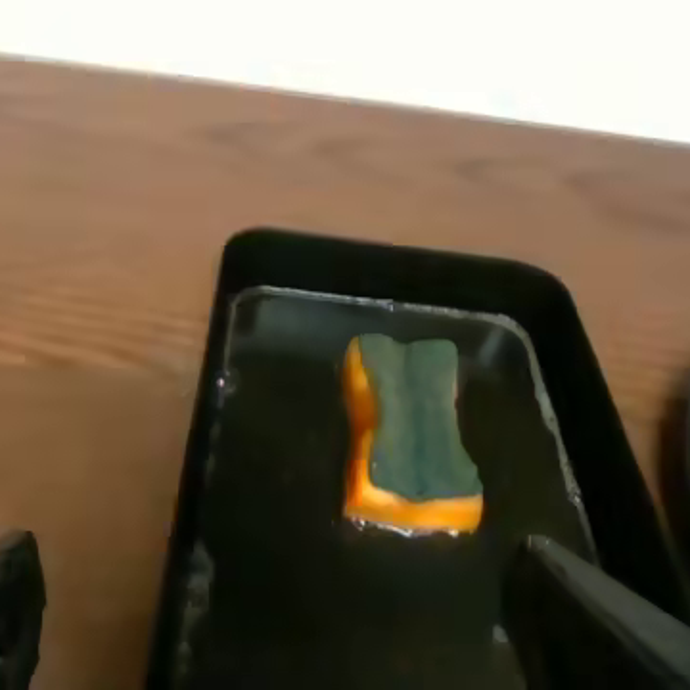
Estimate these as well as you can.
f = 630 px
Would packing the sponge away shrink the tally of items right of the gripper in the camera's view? Yes.
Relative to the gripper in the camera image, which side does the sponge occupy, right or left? Right.
